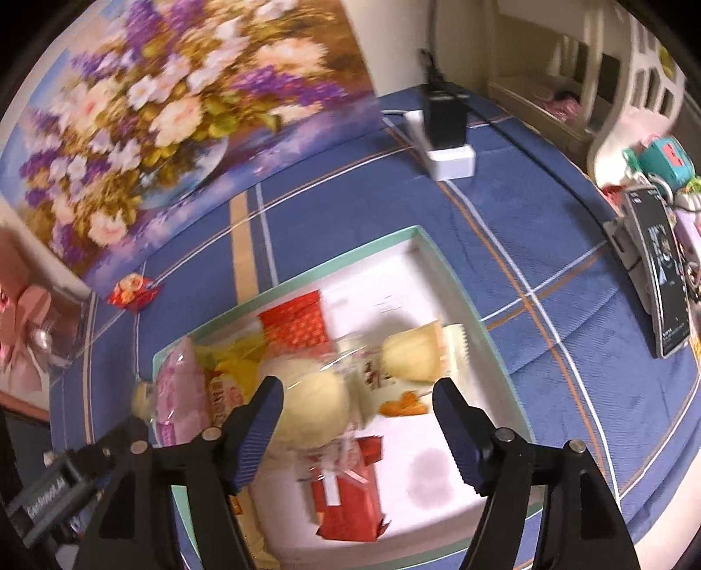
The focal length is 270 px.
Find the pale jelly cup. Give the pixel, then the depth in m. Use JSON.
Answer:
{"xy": [414, 350], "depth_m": 0.150}

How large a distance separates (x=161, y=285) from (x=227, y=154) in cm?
20.3

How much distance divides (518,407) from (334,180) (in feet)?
0.96

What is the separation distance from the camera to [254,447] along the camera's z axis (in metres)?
0.08

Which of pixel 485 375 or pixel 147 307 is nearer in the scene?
pixel 485 375

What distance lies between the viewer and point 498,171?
0.25 metres

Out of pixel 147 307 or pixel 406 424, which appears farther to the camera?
pixel 147 307

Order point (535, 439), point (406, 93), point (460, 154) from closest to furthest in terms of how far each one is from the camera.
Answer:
point (535, 439), point (460, 154), point (406, 93)

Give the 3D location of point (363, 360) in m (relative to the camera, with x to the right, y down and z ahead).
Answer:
(0.006, 0.036, 0.184)

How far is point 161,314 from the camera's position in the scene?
0.954 feet

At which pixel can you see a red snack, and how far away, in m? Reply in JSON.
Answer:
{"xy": [133, 291], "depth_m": 0.270}

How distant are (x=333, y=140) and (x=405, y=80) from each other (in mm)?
207

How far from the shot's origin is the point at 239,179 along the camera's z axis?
1.044ft

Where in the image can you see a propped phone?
[661,272]

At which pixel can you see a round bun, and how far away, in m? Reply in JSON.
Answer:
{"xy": [311, 407], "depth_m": 0.144}

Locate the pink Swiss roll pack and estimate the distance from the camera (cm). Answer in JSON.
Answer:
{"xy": [177, 386], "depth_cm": 14.1}

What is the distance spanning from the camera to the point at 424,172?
26.6 centimetres

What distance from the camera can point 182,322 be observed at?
274mm

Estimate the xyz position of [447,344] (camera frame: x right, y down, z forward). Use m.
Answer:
(0.064, 0.025, 0.179)

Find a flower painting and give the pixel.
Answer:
[166, 96]

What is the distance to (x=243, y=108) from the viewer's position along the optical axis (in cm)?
24.3

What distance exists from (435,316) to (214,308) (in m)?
0.23

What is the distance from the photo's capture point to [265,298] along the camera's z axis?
222mm
